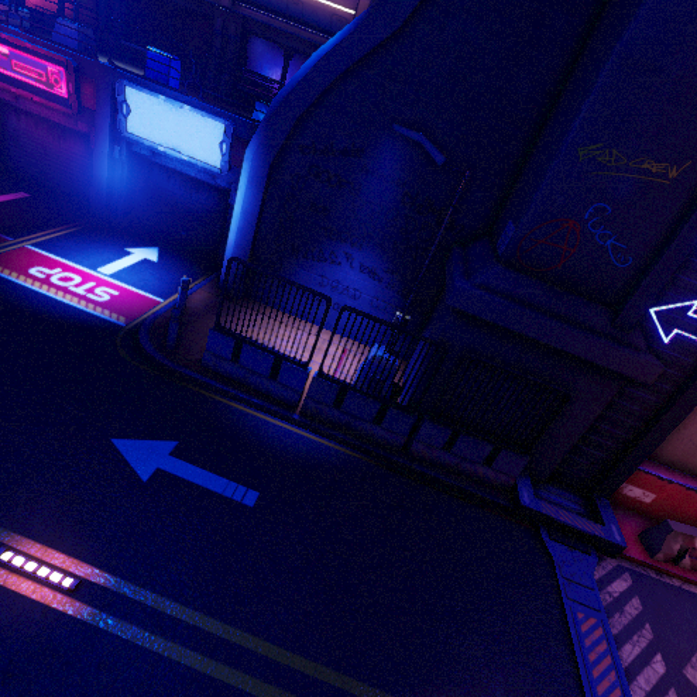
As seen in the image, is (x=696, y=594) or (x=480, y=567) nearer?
(x=480, y=567)

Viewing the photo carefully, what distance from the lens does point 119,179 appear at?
15622mm

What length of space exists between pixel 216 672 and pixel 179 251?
1345 cm

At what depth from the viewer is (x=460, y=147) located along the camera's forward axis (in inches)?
448

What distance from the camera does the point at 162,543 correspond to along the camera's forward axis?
695 cm

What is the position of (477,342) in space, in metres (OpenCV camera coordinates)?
(2.79, -0.13, 9.90)

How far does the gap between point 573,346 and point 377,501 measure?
5.07 meters

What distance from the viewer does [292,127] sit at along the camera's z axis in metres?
11.7

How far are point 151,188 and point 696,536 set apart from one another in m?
18.6

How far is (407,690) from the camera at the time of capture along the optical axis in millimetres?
6372

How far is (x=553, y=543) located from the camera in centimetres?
973

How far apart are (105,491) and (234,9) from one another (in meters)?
18.0

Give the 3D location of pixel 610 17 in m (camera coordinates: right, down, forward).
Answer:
(4.85, -6.14, 8.71)

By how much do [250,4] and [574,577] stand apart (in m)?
20.9

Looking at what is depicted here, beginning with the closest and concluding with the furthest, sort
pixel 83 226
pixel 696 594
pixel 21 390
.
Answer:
pixel 21 390
pixel 696 594
pixel 83 226

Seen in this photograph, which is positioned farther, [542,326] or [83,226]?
[83,226]

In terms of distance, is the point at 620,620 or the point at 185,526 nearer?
the point at 185,526

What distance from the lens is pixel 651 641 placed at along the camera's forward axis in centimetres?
859

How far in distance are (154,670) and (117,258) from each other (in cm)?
1196

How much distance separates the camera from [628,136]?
26.7ft

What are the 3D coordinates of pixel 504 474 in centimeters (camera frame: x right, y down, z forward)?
(357, 291, 1041)

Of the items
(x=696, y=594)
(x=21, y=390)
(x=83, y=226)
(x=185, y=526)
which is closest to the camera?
(x=185, y=526)

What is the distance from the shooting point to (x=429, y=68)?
10.8 meters
